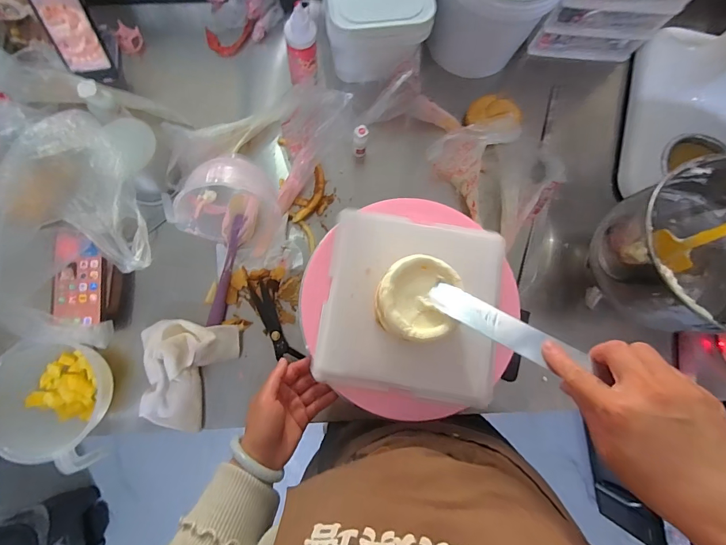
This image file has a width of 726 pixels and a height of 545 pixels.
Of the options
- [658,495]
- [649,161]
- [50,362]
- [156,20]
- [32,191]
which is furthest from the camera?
[156,20]

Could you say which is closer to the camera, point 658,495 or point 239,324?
point 658,495

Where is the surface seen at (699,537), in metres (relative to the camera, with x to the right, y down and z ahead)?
(0.211, 0.166, 0.260)

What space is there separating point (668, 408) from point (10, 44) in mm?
1088

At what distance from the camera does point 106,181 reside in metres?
0.467

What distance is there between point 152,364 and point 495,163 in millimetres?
650

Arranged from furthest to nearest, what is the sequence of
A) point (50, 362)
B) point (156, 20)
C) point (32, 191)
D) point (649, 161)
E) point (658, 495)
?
1. point (156, 20)
2. point (649, 161)
3. point (50, 362)
4. point (32, 191)
5. point (658, 495)

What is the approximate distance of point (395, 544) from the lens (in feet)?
0.948

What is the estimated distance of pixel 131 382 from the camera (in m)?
0.632

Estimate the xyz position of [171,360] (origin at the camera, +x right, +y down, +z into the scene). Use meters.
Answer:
(-0.274, 0.124, 0.536)

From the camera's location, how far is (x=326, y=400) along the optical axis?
1.722 ft

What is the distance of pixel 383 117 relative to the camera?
64.0 centimetres

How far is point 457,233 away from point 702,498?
327 millimetres

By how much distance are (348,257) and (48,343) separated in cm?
45.5

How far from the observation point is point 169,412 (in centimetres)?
60.0

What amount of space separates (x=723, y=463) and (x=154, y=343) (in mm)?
619

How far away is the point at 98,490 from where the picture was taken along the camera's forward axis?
1.258m

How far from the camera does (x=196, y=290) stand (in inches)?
26.54

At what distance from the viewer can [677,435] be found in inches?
10.70

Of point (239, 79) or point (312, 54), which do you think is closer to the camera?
point (312, 54)

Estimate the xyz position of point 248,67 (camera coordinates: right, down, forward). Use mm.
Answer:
(-260, -464, 820)

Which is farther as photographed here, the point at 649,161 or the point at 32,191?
the point at 649,161

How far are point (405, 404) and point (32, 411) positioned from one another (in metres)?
0.545
